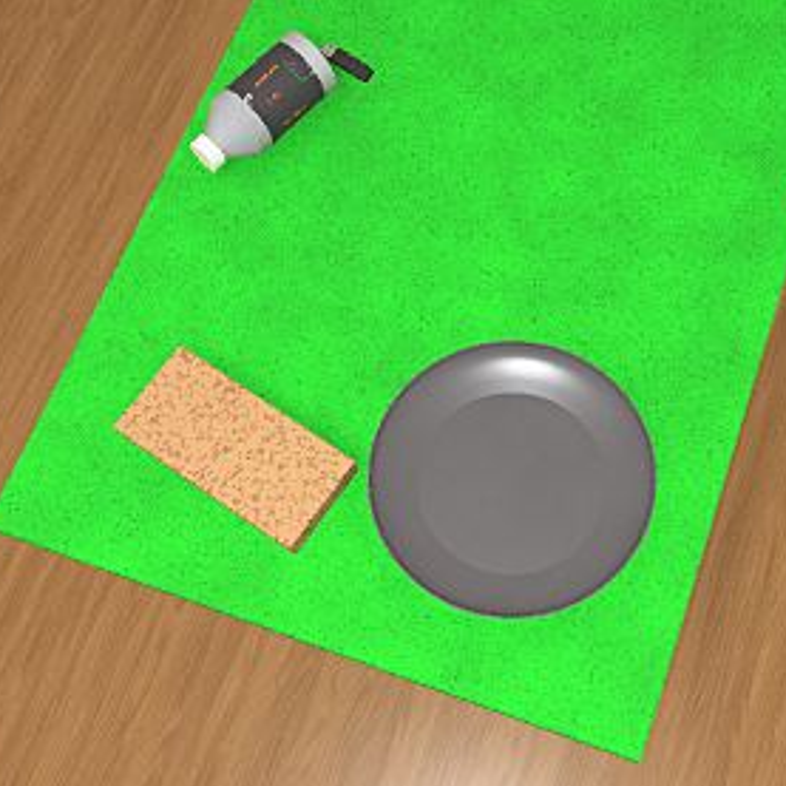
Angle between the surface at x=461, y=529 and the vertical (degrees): 90
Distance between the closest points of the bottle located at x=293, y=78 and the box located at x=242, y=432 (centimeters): 16.5
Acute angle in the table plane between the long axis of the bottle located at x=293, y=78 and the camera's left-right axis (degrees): 46
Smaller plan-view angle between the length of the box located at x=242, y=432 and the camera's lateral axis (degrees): 36
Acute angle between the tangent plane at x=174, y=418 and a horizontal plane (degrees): 0
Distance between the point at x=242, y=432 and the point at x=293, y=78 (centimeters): 31.6
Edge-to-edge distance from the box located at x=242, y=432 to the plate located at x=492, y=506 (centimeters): 1.0
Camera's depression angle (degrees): 69
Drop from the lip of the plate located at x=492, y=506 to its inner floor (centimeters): 2.0
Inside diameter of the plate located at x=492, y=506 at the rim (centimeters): 22.6
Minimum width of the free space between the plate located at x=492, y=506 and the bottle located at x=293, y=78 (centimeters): 25.2
